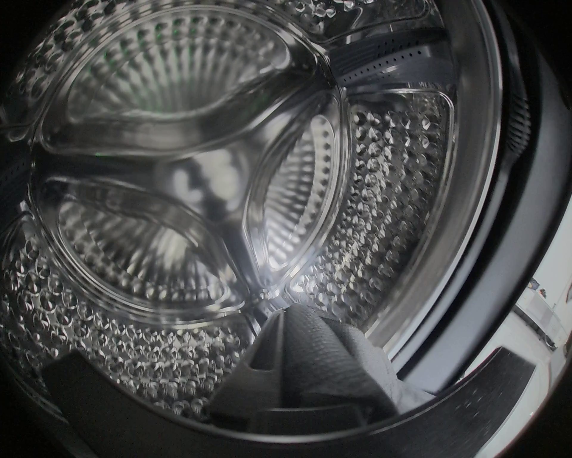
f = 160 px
whats closer to the camera the point at (409, 154) or the point at (175, 143)
=> The point at (175, 143).
The point at (242, 294) — depth?
=> 27.3 centimeters.
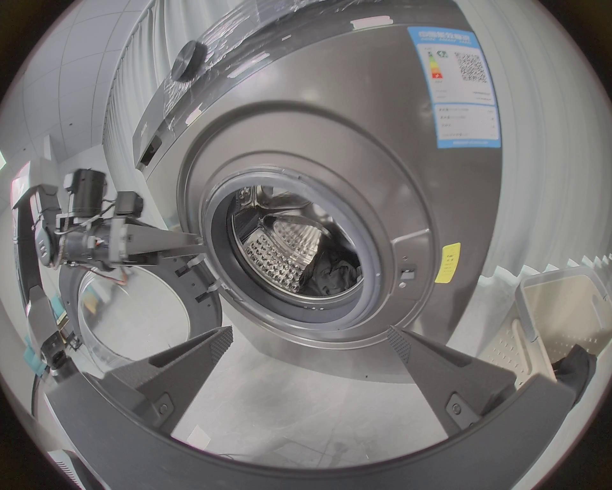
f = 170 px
whats closer to the camera the point at (411, 252) or the point at (178, 211)
=> The point at (411, 252).
The point at (207, 115) — depth?
=> 14.9 centimeters.
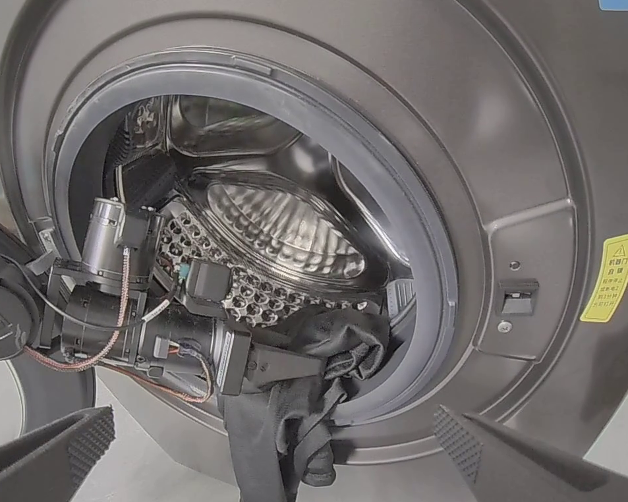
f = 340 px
whats closer to the camera the point at (395, 16) or the garment near (267, 473)
=> The point at (395, 16).
The point at (444, 344) — depth?
=> 20.0 centimeters.
